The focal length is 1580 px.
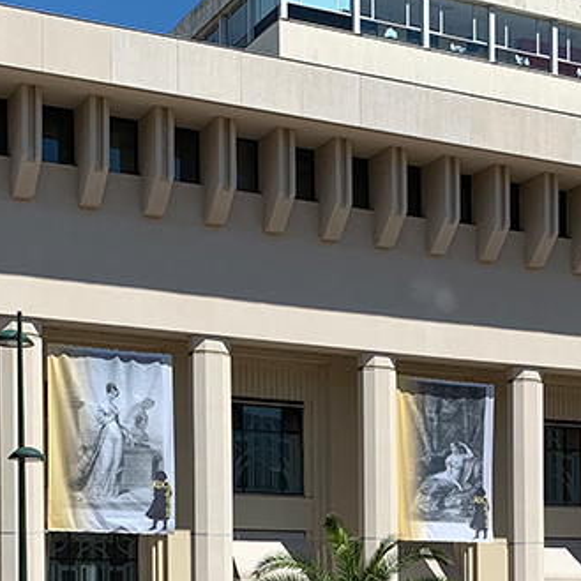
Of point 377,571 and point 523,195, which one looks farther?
point 523,195

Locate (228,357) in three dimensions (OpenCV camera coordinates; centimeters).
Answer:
(-170, 185, 4373)

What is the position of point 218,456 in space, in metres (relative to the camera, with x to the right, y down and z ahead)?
(-1.97, 4.52, 43.13)

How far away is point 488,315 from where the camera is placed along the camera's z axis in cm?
4773

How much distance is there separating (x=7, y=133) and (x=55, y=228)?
8.93ft

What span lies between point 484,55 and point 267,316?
825 inches

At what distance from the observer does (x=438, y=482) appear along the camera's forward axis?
155 ft

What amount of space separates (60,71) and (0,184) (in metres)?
3.35

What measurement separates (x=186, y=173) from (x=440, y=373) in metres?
11.2

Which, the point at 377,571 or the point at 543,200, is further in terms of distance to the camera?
the point at 543,200

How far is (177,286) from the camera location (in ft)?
141

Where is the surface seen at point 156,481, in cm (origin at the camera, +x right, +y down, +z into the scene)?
(-364, 518, 4308)

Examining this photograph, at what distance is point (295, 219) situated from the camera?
4518 centimetres

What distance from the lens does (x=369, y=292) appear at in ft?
151

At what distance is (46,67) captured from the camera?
39.9m

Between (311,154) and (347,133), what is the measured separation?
1.96 metres

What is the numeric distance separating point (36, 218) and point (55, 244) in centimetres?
84

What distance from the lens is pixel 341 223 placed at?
45.1 m

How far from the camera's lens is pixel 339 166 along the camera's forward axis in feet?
148

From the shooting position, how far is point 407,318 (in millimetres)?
46469
